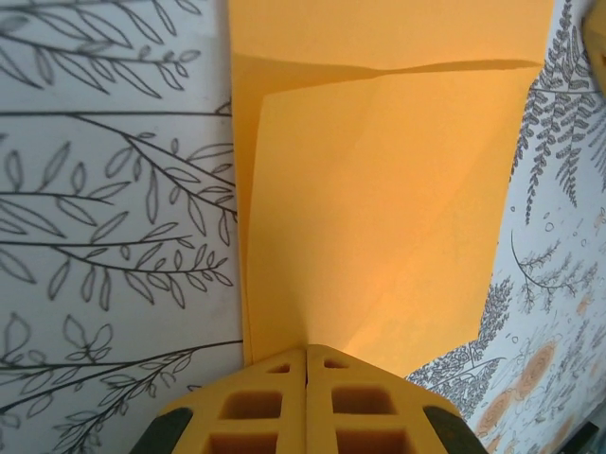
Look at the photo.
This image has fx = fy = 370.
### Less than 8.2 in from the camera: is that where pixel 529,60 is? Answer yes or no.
Yes

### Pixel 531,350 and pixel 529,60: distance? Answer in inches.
6.3 in

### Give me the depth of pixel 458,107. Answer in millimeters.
94 mm

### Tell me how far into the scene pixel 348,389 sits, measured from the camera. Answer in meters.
0.071 m

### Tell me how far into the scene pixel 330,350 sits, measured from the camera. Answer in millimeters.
88 mm

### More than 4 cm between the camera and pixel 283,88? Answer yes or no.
Yes

